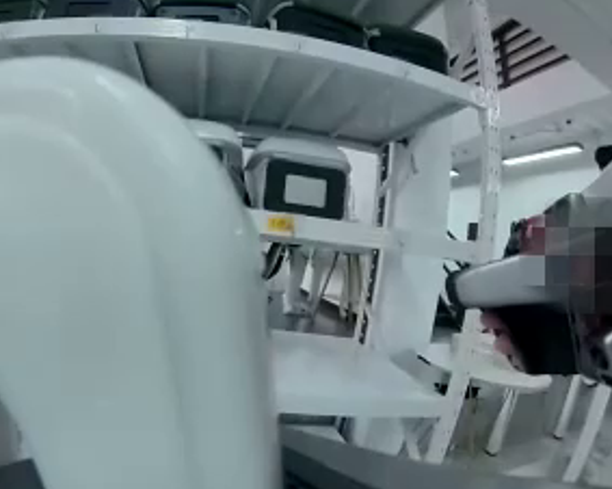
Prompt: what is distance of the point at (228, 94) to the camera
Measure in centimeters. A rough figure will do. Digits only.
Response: 101

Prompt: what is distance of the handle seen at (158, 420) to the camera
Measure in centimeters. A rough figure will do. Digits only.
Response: 4

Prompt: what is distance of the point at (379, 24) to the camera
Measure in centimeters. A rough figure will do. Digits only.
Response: 94

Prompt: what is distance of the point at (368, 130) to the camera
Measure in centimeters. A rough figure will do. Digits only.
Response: 127

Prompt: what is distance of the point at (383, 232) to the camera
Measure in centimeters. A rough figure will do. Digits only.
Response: 79

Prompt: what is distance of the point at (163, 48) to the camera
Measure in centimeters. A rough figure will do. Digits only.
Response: 71

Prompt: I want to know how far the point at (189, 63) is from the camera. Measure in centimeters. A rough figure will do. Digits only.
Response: 80

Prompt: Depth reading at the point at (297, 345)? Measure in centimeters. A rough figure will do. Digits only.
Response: 119

